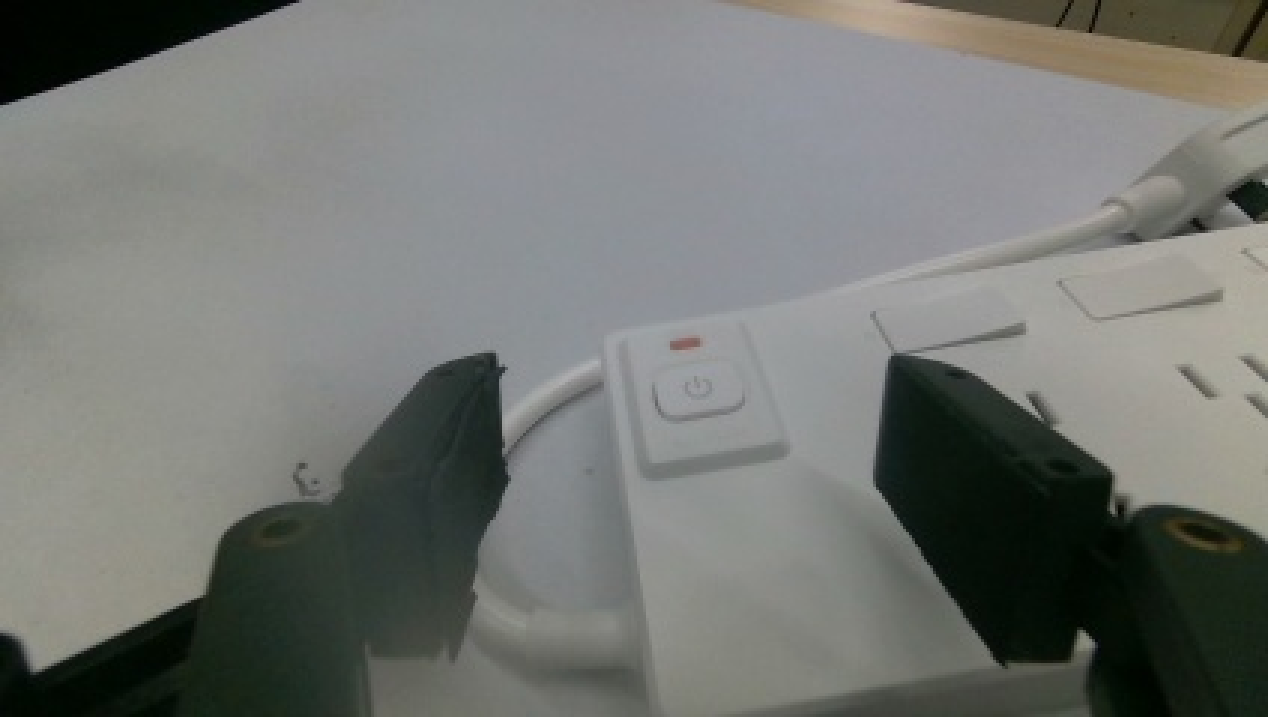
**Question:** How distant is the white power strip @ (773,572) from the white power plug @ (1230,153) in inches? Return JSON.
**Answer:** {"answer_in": 6.4}

